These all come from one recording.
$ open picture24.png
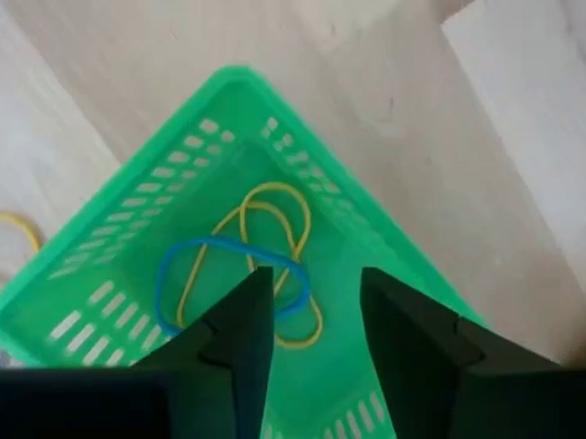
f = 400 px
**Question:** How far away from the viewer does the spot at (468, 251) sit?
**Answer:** 175 millimetres.

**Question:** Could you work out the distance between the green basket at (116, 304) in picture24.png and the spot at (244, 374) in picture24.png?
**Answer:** 112 millimetres.

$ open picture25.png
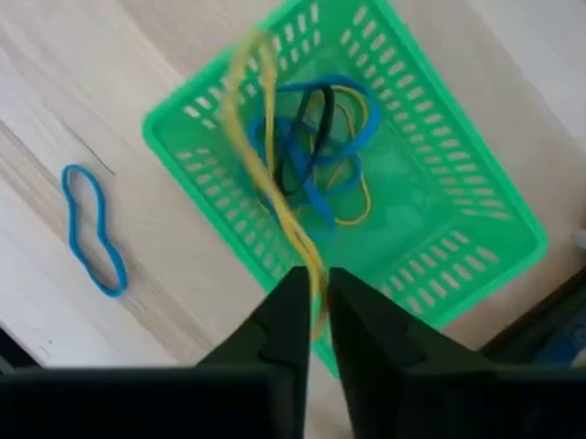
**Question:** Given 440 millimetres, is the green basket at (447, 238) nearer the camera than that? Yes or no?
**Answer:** Yes.

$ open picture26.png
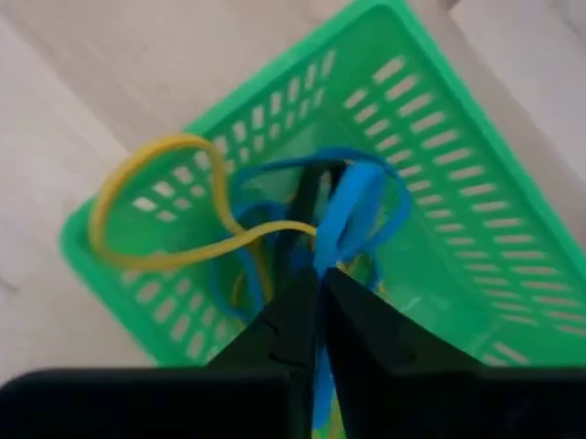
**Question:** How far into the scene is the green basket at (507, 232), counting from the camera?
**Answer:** 133 millimetres.

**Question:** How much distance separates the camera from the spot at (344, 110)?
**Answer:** 156 millimetres.

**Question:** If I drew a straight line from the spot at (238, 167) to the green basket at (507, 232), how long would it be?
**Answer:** 96 millimetres.

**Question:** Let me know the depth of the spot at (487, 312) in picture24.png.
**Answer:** 181 millimetres.

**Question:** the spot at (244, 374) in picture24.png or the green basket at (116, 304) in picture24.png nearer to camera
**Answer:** The spot at (244, 374) in picture24.png.

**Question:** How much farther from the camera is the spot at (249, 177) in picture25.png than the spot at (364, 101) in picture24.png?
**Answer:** 58 millimetres.

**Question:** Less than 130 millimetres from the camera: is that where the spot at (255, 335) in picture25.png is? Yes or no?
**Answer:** Yes.

